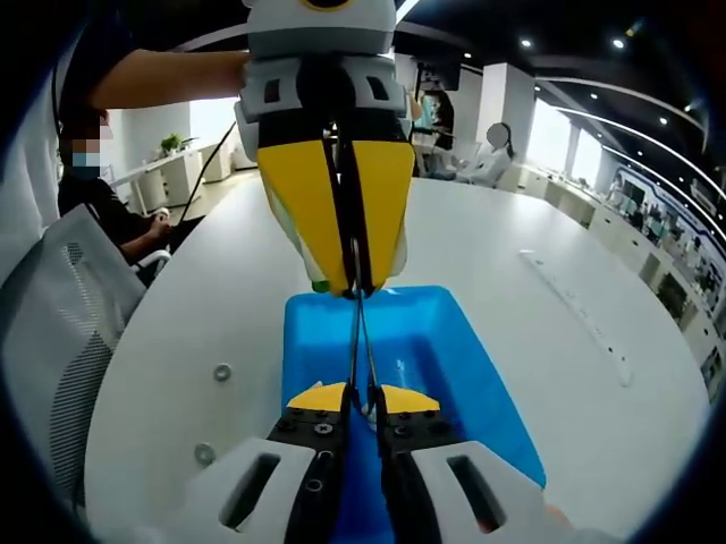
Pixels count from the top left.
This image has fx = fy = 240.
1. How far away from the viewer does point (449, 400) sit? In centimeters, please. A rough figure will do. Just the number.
15
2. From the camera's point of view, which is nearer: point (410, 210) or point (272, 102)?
point (272, 102)
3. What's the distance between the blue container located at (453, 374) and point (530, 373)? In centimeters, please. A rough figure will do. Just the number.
9
